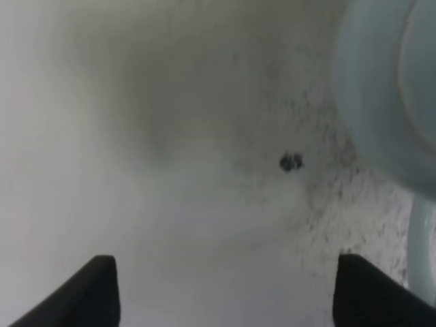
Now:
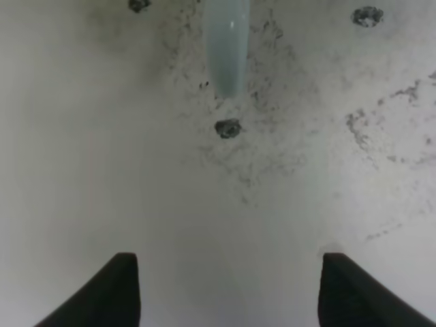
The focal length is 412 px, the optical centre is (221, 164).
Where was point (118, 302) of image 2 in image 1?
on the gripper
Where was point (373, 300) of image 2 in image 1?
on the gripper
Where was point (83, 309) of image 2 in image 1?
on the gripper
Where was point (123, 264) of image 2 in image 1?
on the gripper
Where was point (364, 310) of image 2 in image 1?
on the gripper
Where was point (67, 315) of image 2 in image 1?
on the gripper
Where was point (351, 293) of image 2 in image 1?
on the gripper
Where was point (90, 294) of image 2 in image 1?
on the gripper
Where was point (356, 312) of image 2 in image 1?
on the gripper
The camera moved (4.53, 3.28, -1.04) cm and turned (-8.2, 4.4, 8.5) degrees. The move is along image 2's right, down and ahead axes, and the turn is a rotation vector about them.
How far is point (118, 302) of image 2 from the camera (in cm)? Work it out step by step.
Match in image 1: it moves with the camera, so can't triangulate
Estimated depth ≈ 10.0 cm
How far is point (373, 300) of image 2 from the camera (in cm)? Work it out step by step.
Match in image 1: it moves with the camera, so can't triangulate
Estimated depth ≈ 9.2 cm
